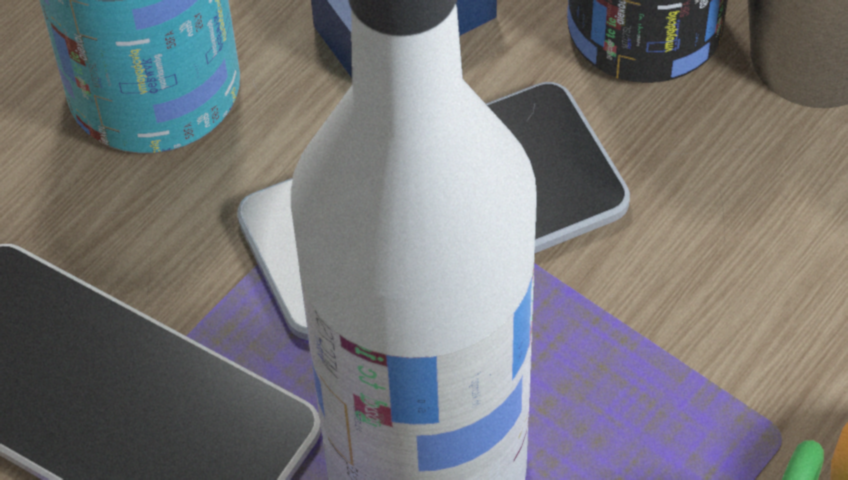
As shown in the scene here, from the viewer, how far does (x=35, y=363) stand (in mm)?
844

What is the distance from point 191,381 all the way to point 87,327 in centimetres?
4.9

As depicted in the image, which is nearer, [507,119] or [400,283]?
[400,283]

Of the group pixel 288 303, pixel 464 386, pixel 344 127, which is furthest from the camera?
pixel 288 303

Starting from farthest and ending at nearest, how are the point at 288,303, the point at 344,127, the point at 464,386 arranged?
1. the point at 288,303
2. the point at 464,386
3. the point at 344,127

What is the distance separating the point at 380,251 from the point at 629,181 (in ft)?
0.895

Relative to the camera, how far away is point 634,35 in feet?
2.912

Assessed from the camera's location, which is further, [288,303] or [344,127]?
[288,303]

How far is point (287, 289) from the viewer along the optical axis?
0.860m

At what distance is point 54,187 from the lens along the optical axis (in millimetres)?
899

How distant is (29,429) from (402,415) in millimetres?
185

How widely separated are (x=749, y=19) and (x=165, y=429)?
0.295 meters

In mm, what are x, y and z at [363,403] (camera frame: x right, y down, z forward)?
(-20, 54, 715)

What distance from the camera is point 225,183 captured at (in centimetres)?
89.9

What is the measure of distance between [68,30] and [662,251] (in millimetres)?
252

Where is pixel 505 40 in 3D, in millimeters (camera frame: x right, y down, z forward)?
(35, -86, 935)

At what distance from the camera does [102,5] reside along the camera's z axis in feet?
2.689

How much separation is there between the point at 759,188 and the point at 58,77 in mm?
301

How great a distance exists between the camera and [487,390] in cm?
71.3

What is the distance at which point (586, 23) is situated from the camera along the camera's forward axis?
0.901 metres

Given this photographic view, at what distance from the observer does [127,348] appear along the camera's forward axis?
84.7 cm

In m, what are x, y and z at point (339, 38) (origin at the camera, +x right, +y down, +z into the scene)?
(-0.036, -0.085, 0.914)
